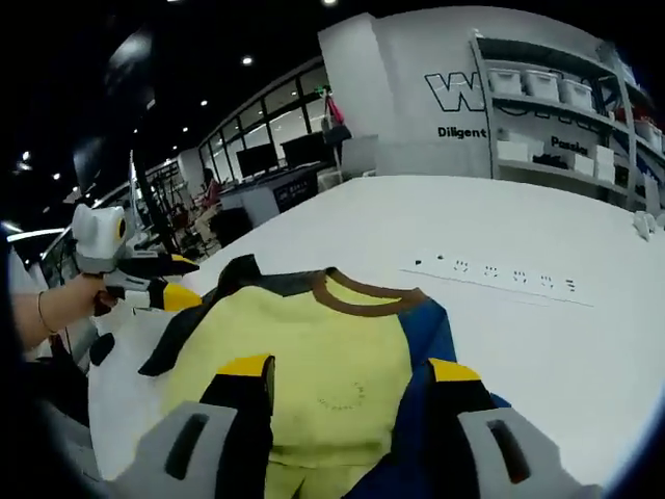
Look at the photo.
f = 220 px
### Which is farther from the spot the photo was taken from, the blue sleeve located at (426, 333) or the white power strip located at (509, 281)?
The white power strip.

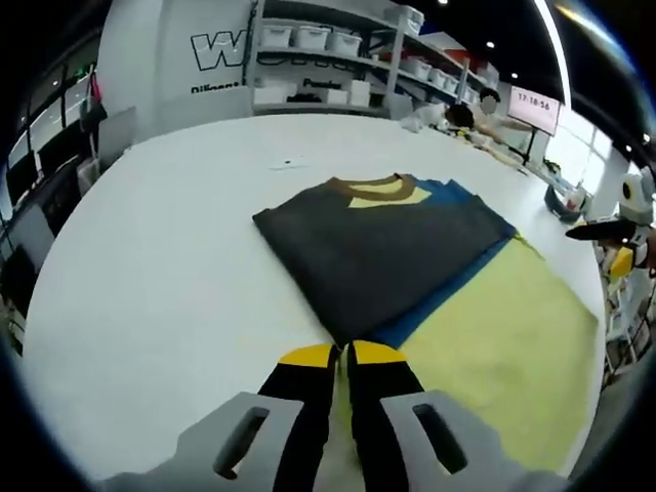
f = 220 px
### Which is farther from the spot the photo was taken from, the folded T-shirt located at (379, 241) or pixel (180, 311)?
The folded T-shirt located at (379, 241).

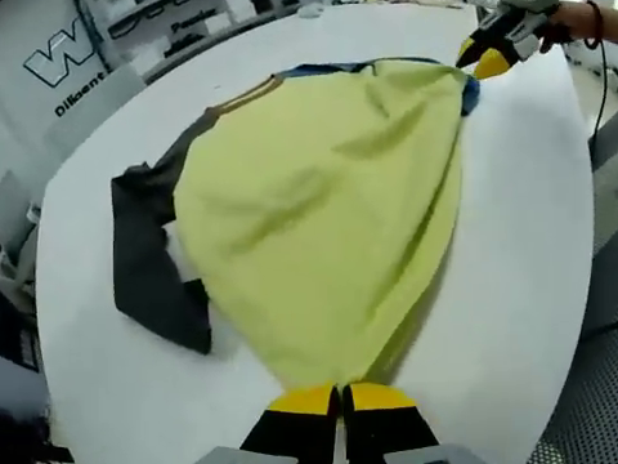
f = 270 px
### Which is farther from the spot the photo was taken from, the dark grey sleeve located at (148, 268) or the broad white table located at (515, 288)?
The dark grey sleeve.

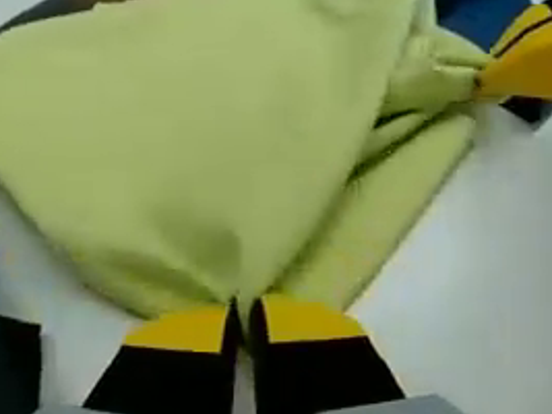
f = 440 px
### Which is farther from the spot the photo was taken from, pixel (311, 255) or pixel (422, 75)?
Pixel (422, 75).

